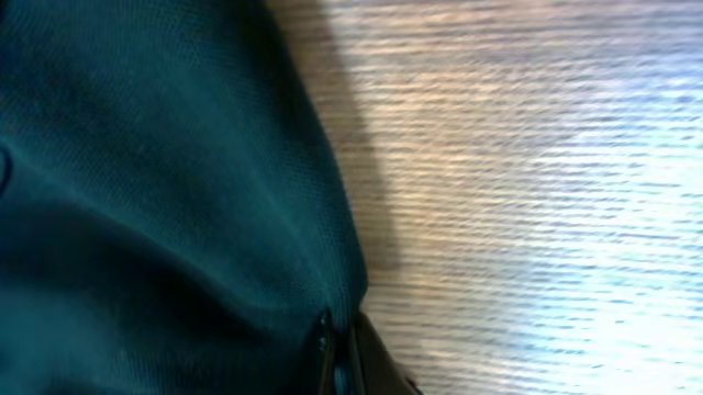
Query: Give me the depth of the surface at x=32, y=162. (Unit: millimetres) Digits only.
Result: 98
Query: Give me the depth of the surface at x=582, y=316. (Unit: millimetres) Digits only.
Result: 85
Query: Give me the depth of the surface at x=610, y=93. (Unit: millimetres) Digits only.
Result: 73
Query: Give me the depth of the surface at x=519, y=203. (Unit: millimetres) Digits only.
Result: 82
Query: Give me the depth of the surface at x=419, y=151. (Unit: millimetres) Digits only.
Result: 83
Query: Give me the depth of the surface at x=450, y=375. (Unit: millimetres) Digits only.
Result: 96
